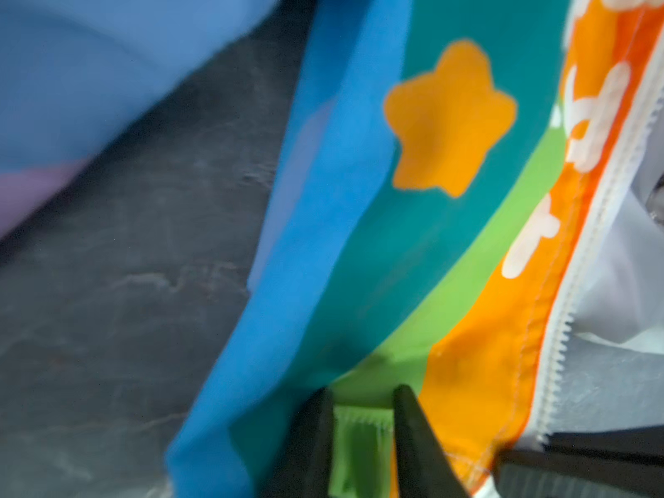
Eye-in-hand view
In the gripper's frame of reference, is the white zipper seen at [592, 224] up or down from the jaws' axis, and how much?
up 1.9 in

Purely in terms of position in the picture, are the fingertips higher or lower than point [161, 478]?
higher

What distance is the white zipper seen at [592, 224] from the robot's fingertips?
4.1 in

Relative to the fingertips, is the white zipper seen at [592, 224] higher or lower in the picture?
higher

